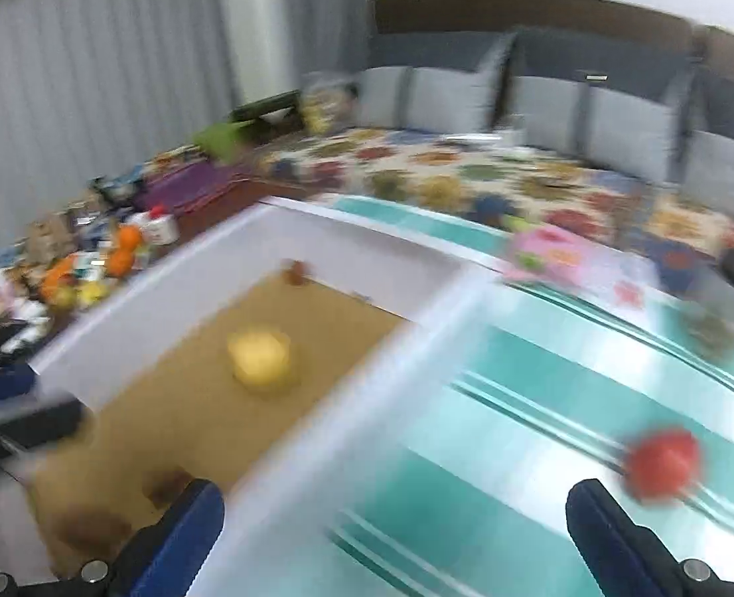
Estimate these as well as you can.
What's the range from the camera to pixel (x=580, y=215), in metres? 0.795 m.
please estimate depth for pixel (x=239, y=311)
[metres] Around 0.488 m.
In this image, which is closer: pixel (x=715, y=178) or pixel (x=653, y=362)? Pixel (x=653, y=362).
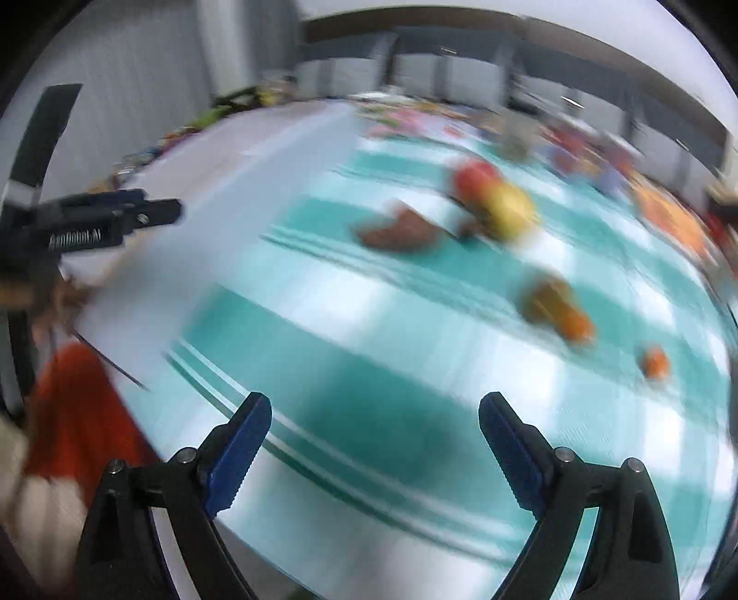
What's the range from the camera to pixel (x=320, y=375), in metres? 0.213 m.
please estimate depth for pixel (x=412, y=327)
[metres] Around 0.231 m.
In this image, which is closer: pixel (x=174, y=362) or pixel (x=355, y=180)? Pixel (x=174, y=362).
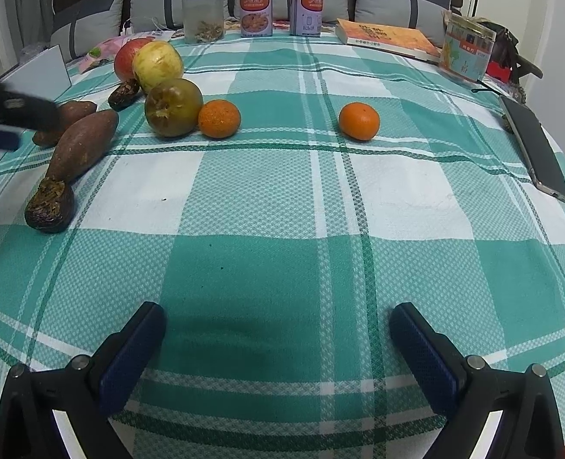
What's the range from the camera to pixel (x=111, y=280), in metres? 0.117 m.
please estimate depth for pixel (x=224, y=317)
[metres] Around 0.110 m.
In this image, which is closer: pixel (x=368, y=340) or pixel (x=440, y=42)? Pixel (x=368, y=340).
